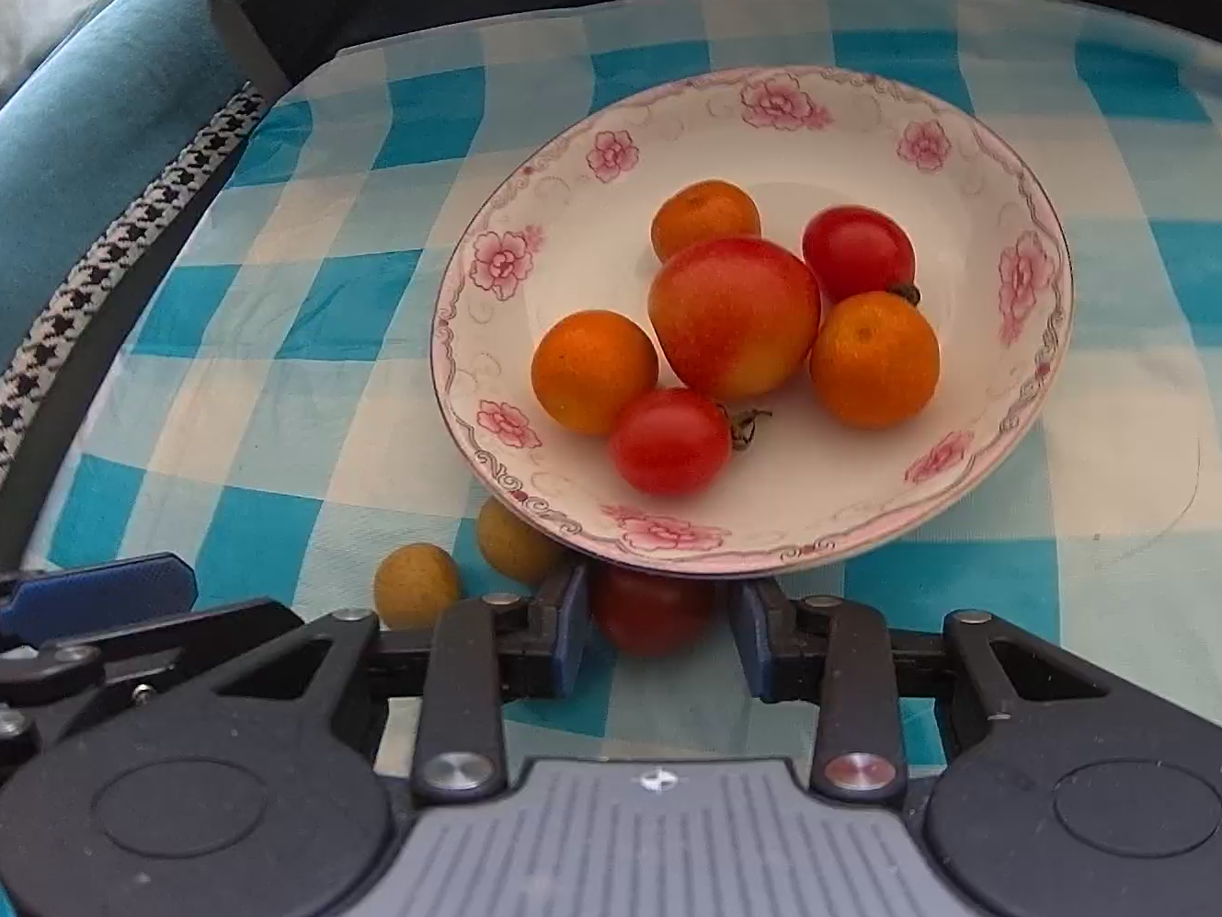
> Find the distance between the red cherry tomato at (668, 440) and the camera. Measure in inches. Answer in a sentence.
From the viewpoint of this photo, the red cherry tomato at (668, 440) is 6.4 in away.
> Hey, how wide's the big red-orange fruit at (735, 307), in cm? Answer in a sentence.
A gripper closing on the big red-orange fruit at (735, 307) needs an opening of about 4.3 cm.
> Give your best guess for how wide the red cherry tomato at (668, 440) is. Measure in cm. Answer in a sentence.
The physical width of the red cherry tomato at (668, 440) comes out to 2.9 cm.
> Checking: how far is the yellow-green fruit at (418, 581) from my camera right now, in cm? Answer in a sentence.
From the viewpoint of this photo, the yellow-green fruit at (418, 581) is 17.0 cm away.
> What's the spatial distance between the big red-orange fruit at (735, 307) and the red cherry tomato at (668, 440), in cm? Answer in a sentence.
The straight-line distance between the big red-orange fruit at (735, 307) and the red cherry tomato at (668, 440) is 3.6 cm.
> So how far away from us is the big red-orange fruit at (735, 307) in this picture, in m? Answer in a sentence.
Measured from the camera, the big red-orange fruit at (735, 307) is 0.164 m away.
